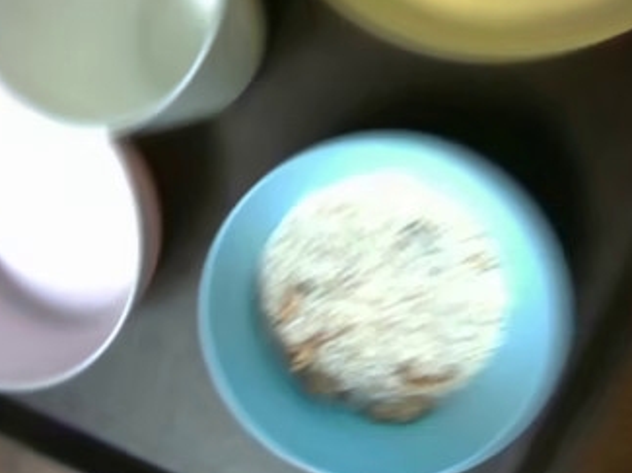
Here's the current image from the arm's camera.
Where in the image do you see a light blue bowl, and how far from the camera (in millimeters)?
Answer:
(245, 347), 242mm
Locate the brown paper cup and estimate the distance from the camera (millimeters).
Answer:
brown paper cup not visible
